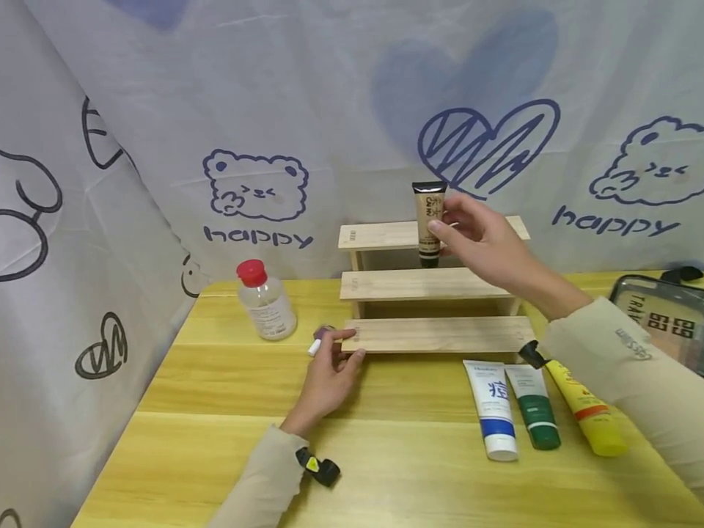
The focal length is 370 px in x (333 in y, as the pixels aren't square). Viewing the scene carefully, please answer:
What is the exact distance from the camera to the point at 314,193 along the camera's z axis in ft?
2.035

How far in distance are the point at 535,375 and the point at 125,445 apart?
0.624m

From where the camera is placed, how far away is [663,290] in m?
0.648

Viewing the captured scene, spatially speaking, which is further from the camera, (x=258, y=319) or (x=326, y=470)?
(x=258, y=319)

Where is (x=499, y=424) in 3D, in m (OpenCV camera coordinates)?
(0.196, 0.238, 0.494)

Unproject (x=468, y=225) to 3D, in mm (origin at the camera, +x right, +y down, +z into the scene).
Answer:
(139, -51, 440)

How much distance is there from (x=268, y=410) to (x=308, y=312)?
221 mm

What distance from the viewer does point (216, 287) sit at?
822 mm

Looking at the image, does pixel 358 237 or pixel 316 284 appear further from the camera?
pixel 316 284

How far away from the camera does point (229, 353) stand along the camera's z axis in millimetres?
663

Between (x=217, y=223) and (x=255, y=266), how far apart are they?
163 millimetres

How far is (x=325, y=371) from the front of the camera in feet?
1.731

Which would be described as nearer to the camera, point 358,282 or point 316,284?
point 358,282

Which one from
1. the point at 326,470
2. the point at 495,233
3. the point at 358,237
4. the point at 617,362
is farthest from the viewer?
the point at 358,237

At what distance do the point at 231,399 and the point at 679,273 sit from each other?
795mm

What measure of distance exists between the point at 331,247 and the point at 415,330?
9.41 inches

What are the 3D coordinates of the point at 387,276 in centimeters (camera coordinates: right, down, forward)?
(6.1, 2.4, 62.7)

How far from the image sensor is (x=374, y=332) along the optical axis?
1.988 ft

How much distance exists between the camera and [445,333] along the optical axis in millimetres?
586

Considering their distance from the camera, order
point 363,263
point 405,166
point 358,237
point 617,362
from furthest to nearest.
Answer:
point 363,263, point 358,237, point 405,166, point 617,362

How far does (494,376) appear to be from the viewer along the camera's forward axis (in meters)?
0.556

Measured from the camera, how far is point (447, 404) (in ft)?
1.782

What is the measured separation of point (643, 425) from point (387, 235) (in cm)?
40.3
